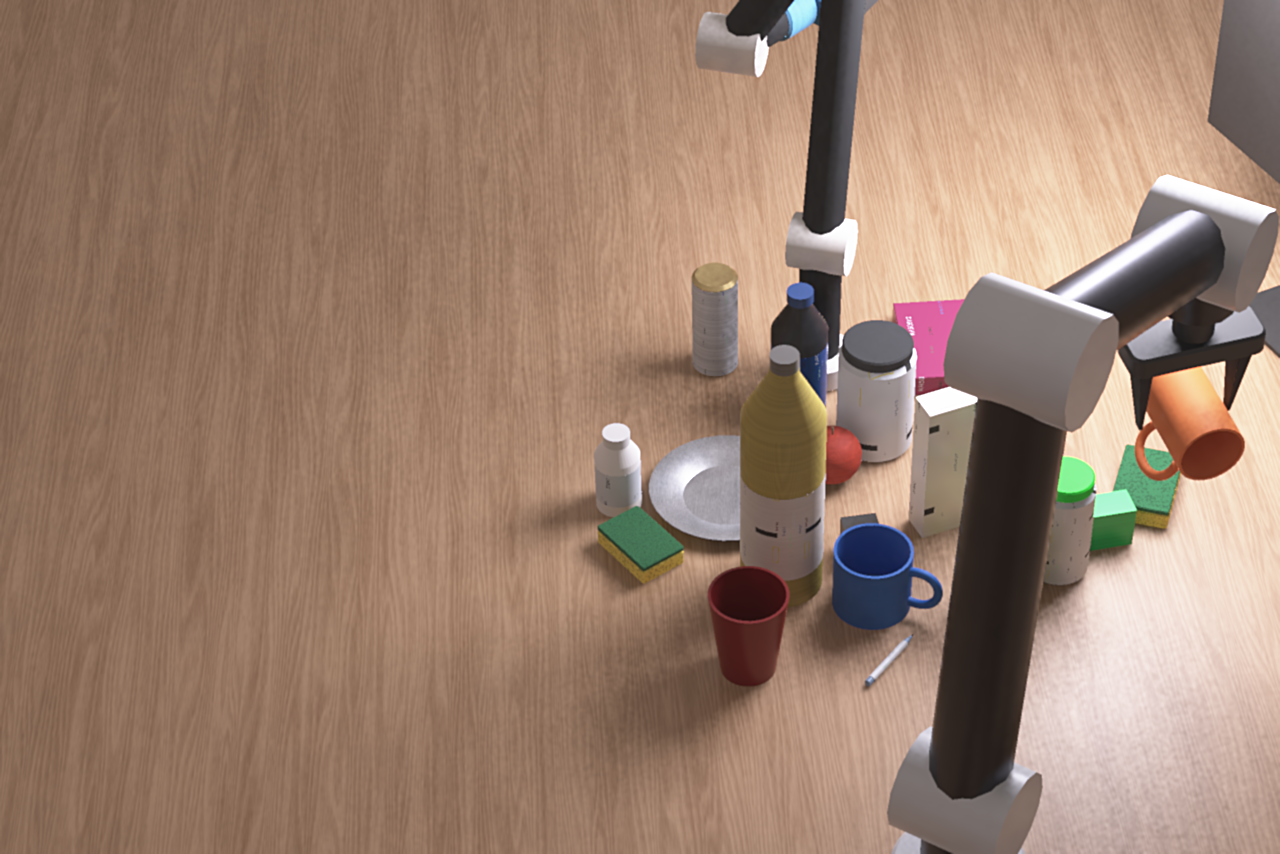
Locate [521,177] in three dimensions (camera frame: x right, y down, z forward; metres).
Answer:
(-0.152, -0.320, 3.452)

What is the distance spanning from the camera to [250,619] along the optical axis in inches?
112.49

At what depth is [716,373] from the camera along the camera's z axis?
10.276ft

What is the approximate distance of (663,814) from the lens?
263.9 centimetres

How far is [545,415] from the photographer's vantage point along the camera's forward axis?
309.7 centimetres

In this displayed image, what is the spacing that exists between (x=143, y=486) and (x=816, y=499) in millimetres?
781

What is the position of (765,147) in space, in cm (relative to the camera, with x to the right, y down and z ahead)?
(16.3, -36.3, 349.0)

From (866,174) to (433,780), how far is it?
1.130 metres

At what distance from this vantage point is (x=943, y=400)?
2.830m

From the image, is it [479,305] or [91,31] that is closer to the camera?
[479,305]

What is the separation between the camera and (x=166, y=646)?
2.830 m

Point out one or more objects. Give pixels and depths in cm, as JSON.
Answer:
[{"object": "cup", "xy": [748, 622], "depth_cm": 268.9}, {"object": "sponge", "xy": [1145, 490], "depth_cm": 293.7}]

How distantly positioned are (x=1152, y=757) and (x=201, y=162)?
1.511 metres

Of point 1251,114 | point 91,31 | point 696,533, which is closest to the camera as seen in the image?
point 696,533

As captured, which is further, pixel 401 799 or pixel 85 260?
pixel 85 260

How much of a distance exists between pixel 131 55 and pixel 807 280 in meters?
1.157

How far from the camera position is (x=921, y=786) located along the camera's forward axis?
244.3cm

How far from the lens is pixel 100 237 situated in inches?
132.95
